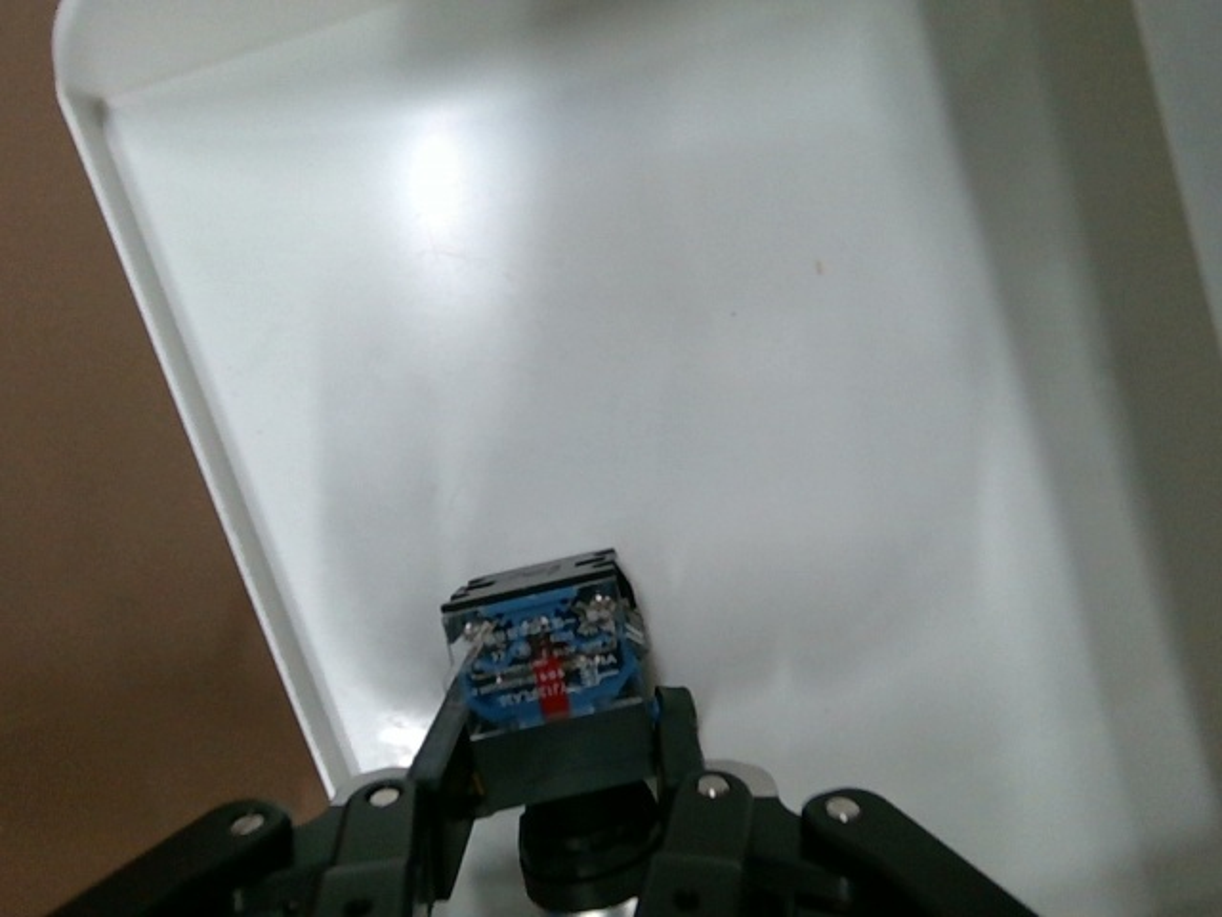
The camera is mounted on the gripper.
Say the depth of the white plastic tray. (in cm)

15.8

